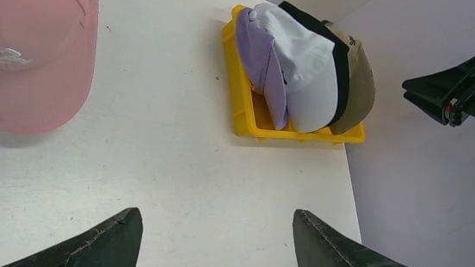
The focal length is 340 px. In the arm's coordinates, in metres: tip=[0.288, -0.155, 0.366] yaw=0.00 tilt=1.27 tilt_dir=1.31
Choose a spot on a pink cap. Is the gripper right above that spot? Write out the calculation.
Pink cap: at (29, 20)
Spot straight below the gripper: (42, 255)
Error right in the picture ~ -0.073 m
Error up in the picture ~ 0.170 m
Picture right, in the arm's axes = (cos(yaw), sin(yaw)) = (cos(0.00), sin(0.00)) = (1.000, 0.000)
Picture up, in the arm's axes = (-sin(yaw), cos(yaw)) = (0.000, 1.000)
Move = error right * picture right + error up * picture up = -0.073 * (1.000, 0.000) + 0.170 * (0.000, 1.000) = (-0.073, 0.170) m
Target = tip + move = (0.288, -0.155) + (-0.073, 0.170) = (0.215, 0.015) m
Distance to move = sqrt((-0.073)**2 + 0.170**2) = 0.185 m
Lined up (within 0.02 m)? 0.185 >= 0.02, so no
